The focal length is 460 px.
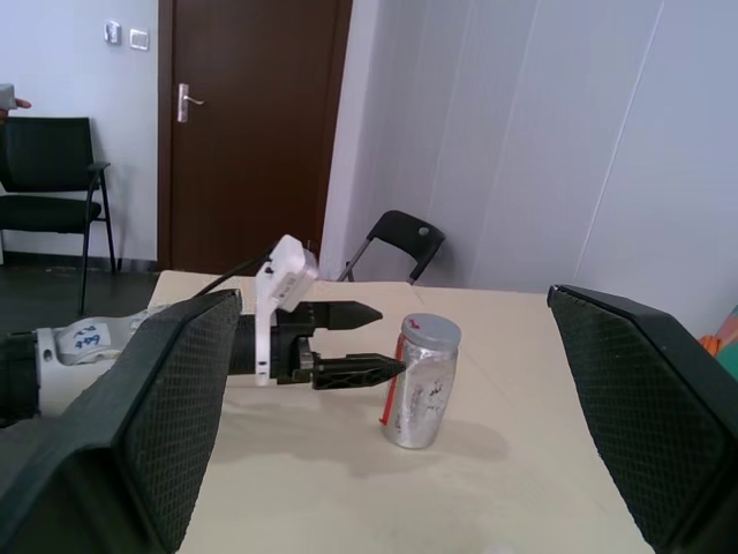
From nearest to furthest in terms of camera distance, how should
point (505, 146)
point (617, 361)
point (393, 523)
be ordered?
point (617, 361), point (393, 523), point (505, 146)

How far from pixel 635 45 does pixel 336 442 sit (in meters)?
0.886

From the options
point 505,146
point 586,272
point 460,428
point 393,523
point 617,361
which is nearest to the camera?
point 617,361

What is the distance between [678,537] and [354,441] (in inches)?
13.39

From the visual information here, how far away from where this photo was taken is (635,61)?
0.826m

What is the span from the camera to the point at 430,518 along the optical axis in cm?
32.0

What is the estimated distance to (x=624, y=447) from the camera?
0.075 metres

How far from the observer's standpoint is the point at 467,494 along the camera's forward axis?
0.349 meters

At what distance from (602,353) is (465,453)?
34.5 centimetres

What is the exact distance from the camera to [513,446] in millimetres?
412

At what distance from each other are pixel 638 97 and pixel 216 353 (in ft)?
3.157

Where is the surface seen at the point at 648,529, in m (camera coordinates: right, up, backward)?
(0.044, -0.039, -0.069)

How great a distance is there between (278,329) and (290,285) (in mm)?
57

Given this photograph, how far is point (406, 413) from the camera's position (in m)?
0.378

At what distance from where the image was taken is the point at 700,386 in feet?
0.202

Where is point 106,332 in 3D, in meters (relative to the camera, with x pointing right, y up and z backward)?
(-0.174, -0.040, -0.306)

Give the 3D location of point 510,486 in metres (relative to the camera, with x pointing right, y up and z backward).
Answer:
(0.118, -0.171, -0.363)

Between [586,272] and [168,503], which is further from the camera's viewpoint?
[586,272]

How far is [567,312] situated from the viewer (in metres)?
0.095

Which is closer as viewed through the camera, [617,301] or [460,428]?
[617,301]

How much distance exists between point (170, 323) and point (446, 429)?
385mm

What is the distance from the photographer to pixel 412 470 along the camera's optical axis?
0.363 metres

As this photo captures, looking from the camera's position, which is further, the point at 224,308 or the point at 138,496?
the point at 224,308
